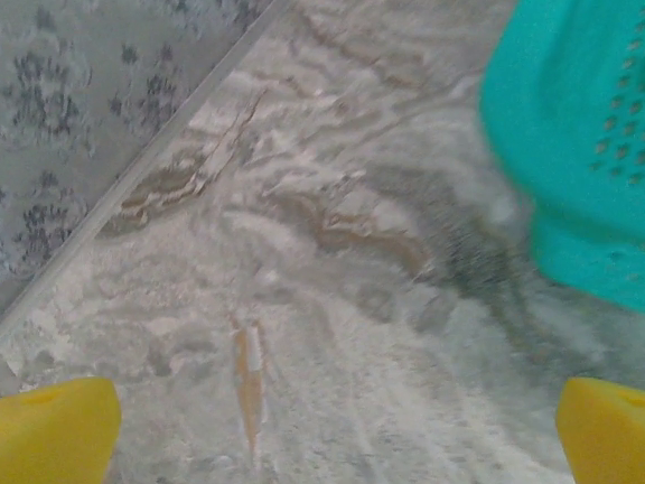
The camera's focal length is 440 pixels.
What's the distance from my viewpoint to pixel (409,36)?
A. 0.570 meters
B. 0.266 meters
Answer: B. 0.266 meters
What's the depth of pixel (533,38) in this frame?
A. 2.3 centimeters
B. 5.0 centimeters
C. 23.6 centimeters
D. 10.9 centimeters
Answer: D. 10.9 centimeters
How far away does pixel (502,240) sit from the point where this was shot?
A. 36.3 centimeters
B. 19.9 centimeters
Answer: B. 19.9 centimeters
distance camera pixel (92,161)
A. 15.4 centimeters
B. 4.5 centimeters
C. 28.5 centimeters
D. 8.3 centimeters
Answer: C. 28.5 centimeters
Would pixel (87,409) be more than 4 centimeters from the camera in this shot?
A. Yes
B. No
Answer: A. Yes
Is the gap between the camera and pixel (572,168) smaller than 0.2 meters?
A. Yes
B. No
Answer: A. Yes
